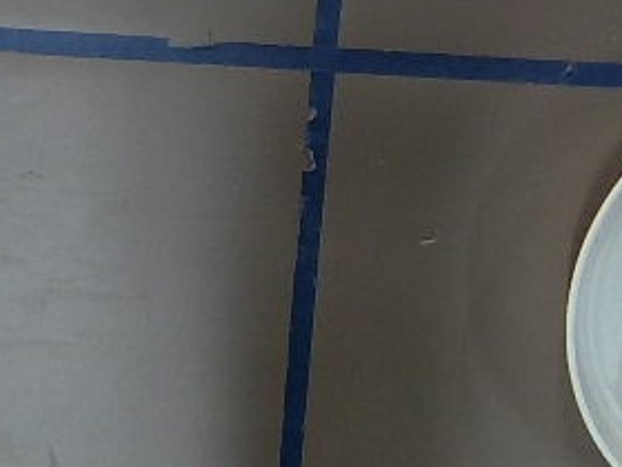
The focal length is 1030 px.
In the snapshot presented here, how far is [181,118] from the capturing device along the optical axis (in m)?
0.423

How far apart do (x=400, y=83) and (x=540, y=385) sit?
0.481 feet

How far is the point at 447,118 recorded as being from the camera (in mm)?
436

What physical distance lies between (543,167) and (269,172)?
0.114 m

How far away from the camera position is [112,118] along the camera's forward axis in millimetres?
419

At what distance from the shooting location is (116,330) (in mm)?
436

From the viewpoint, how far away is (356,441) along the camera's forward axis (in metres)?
0.459

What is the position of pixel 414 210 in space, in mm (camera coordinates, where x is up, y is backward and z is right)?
(10, -442, 43)

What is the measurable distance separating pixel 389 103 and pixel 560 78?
0.071 meters

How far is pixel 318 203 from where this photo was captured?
0.437 m

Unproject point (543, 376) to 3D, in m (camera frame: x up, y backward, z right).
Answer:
(-0.063, -0.463, 0.100)

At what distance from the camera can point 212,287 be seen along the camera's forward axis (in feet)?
1.436

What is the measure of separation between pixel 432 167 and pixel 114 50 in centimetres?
14.0

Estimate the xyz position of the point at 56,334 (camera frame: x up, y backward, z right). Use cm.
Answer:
(-4.3, -43.3, -10.9)

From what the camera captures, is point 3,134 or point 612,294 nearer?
point 3,134

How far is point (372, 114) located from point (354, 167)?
0.076ft

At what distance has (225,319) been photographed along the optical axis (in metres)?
0.441

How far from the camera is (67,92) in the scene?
16.32 inches

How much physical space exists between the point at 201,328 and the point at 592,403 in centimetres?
16.5

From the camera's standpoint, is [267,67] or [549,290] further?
[549,290]
